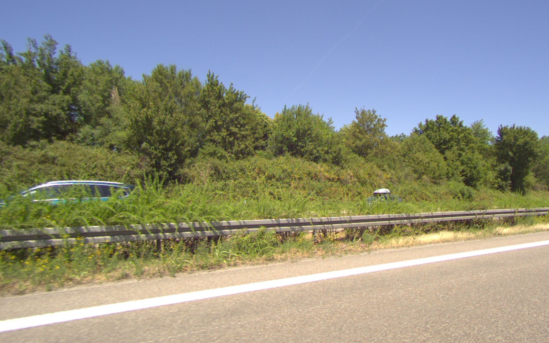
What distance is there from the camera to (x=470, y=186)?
4994 centimetres

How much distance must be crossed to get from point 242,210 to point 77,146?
25055mm

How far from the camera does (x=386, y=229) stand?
9.99m

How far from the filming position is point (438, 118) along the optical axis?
55.2 meters

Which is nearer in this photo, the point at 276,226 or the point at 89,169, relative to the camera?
the point at 276,226

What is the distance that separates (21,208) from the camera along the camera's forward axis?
5.39 m

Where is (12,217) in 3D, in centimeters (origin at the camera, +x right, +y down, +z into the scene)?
(-429, 74, 538)

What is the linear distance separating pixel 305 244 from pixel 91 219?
4.37 m

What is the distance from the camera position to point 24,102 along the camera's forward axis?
2559 centimetres

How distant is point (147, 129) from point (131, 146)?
2673mm

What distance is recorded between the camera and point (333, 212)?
8377 mm

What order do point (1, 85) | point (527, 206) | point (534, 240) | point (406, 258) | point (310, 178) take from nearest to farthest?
1. point (406, 258)
2. point (534, 240)
3. point (527, 206)
4. point (1, 85)
5. point (310, 178)

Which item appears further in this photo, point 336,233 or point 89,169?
point 89,169

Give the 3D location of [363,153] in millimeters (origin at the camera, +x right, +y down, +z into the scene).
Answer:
(13637, -2676, 49104)

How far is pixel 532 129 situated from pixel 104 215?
69.6 m

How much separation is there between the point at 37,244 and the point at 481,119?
7213 centimetres

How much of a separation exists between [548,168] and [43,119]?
82.4m

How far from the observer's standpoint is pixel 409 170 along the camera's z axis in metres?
46.7

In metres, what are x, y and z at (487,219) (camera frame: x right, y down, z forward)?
(8.42, 1.84, 12.54)

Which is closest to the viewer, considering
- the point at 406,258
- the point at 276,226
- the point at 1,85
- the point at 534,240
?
the point at 406,258

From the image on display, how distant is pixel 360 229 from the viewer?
941 centimetres

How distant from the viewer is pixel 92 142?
30.5 meters

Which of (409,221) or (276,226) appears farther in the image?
(409,221)
